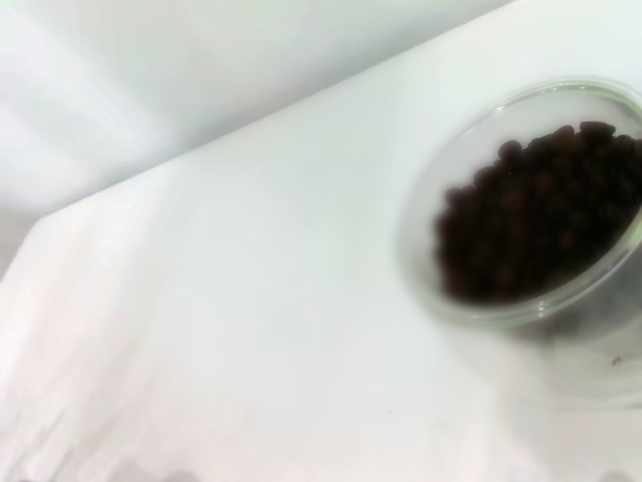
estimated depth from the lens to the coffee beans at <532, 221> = 19.9 cm.
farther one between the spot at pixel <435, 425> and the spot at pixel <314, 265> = The spot at pixel <314, 265>.
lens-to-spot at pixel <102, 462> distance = 41.9 cm.
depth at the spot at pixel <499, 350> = 25.1 cm.
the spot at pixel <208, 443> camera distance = 35.2 cm.
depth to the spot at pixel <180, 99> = 56.4 cm.
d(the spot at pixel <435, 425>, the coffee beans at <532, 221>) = 10.3 cm.
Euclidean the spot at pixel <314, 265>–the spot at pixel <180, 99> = 27.6 cm.
